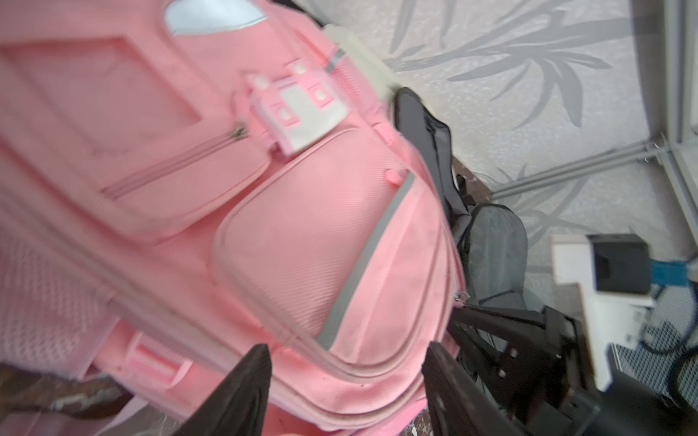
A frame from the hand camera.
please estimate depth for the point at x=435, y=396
approx. 0.084 m
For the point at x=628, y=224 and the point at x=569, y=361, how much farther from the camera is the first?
approx. 0.426 m
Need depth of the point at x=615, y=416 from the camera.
approx. 0.155 m
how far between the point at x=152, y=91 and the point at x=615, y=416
approx. 0.357 m
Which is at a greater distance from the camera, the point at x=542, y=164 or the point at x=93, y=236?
the point at x=542, y=164
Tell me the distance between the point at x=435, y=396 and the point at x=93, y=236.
approx. 0.156 m
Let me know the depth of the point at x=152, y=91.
approx. 0.159 m
